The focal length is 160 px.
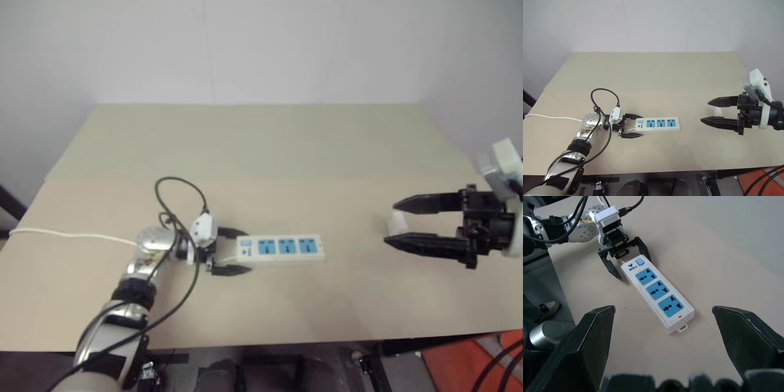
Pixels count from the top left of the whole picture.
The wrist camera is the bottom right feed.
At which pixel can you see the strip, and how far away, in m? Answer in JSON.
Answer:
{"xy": [657, 292], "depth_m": 0.288}

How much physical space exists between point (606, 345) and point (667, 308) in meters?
0.196

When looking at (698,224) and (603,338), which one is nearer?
(603,338)

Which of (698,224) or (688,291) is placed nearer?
(688,291)

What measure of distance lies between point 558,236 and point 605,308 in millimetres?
356

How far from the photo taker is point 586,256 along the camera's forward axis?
0.420 metres

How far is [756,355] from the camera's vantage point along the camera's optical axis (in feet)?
0.215

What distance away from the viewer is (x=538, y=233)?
13.37 inches

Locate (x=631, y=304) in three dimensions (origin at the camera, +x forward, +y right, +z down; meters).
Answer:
(0.319, -0.039, 0.021)

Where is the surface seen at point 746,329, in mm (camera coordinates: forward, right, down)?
(71, 42, 15)

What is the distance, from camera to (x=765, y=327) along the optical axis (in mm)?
67

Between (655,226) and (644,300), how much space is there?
10.43 inches

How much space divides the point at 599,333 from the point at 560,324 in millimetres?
412

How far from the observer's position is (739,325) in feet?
0.249

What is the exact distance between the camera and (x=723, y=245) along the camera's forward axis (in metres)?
0.386

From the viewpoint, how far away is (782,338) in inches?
2.42

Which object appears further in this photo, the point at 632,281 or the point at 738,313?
the point at 632,281

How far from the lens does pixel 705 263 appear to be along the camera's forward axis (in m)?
0.359
